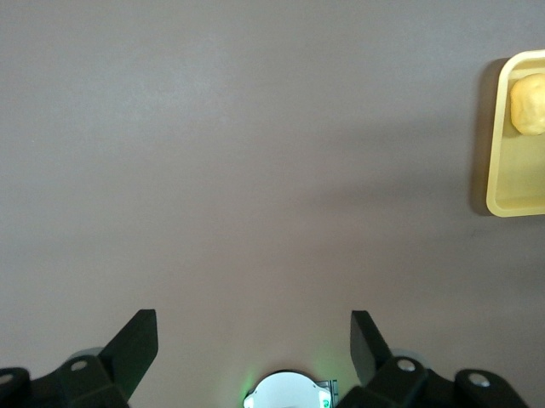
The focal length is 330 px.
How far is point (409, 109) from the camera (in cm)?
53.6
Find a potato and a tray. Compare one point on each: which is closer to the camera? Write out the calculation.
Potato: pixel (530, 104), depth ≈ 50.0 cm
Tray: pixel (512, 199), depth ≈ 56.7 cm
Compare the depths: 50.0 < 56.7
Closer: potato
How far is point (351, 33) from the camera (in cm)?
50.9
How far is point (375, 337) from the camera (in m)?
0.12
